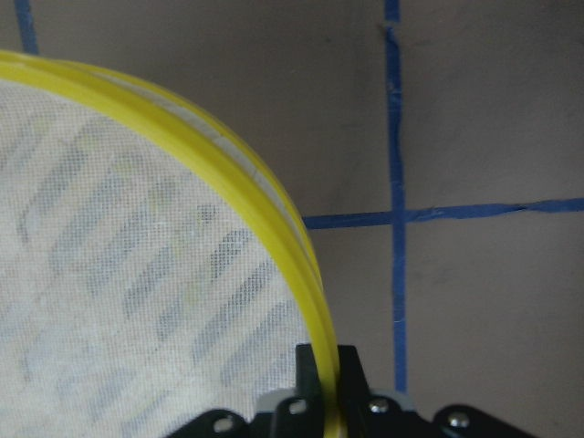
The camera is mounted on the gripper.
Does the camera see the surface at (355, 57) from a shorter distance than the surface at (122, 157)? Write 1 for yes and 0 for no.
0
How far back from the lens is the surface at (480, 15) (centimetres)? No need to be exact.
28
From the camera, how far is the surface at (51, 351) (centimetres)? No need to be exact.
17
Say how far the surface at (480, 15) is from the surface at (122, 157). [centimetres] No need to be exact.
25
